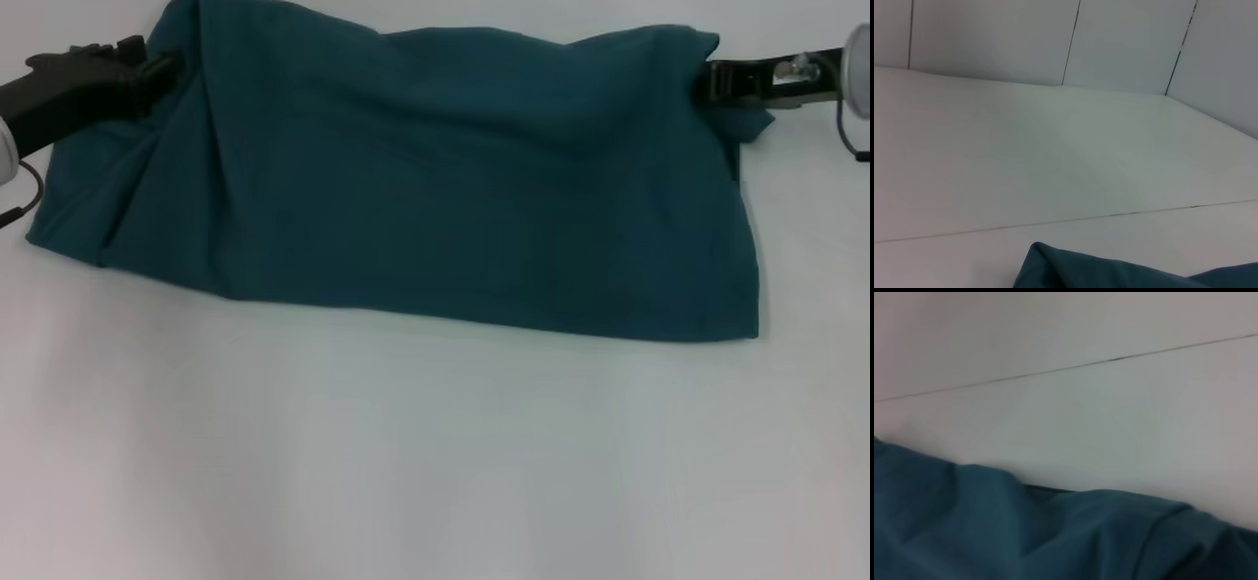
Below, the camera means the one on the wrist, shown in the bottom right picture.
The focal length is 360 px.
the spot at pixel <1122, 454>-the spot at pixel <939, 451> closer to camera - the spot at pixel <1122, 454>
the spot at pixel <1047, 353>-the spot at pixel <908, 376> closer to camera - the spot at pixel <1047, 353>
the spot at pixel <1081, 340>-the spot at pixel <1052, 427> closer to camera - the spot at pixel <1052, 427>
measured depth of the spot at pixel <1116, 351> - 13.6 inches
